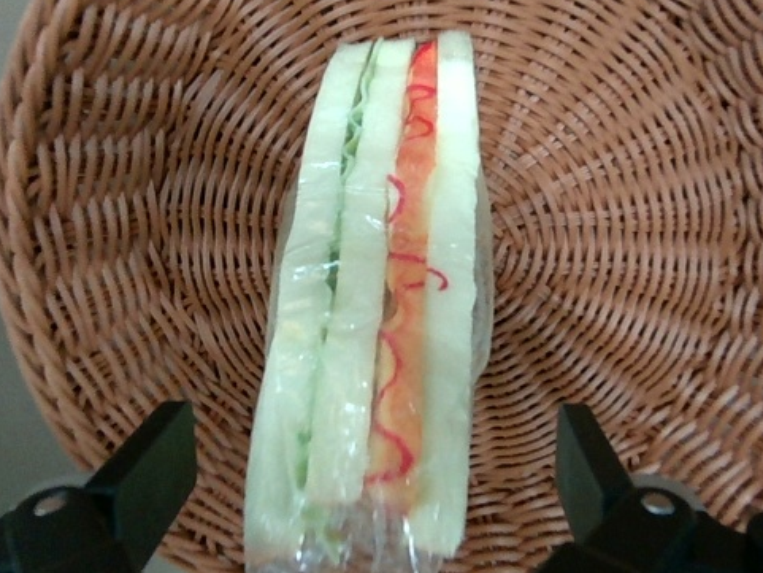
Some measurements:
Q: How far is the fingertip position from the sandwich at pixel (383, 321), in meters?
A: approximately 0.032 meters
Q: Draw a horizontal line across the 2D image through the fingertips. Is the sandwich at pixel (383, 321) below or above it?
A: above
